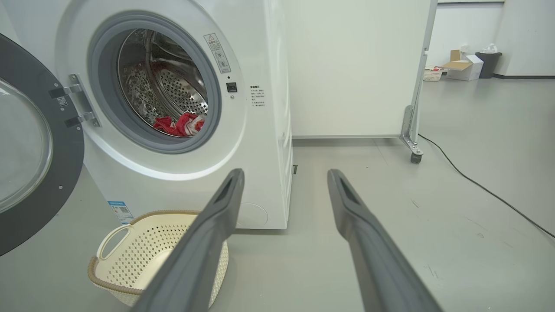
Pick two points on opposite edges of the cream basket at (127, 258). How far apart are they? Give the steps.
Real span ≈ 21.5 cm
Opposite edges: (106, 289), (162, 210)
Apparent span = sqrt((162 - 106)^2 + (289 - 210)^2) = 97 px
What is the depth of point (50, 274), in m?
0.572
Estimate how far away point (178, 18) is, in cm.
38.9
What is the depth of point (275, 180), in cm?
53.9
